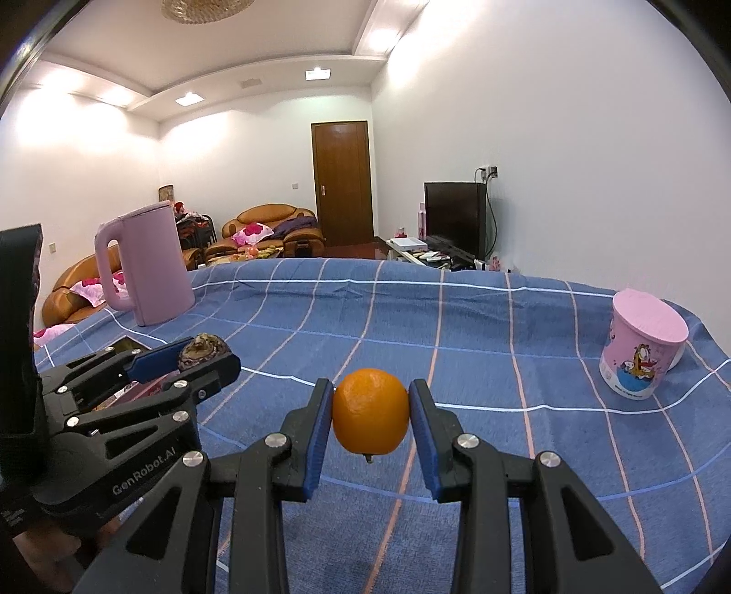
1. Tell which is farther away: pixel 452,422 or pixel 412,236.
pixel 412,236
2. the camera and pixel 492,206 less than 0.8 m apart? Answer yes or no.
no
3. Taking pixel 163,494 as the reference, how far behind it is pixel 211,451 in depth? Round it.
0.14 m
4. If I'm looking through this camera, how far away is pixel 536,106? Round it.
0.86 m
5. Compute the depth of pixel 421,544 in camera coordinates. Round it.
0.12 m
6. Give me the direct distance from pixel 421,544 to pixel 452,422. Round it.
0.10 m
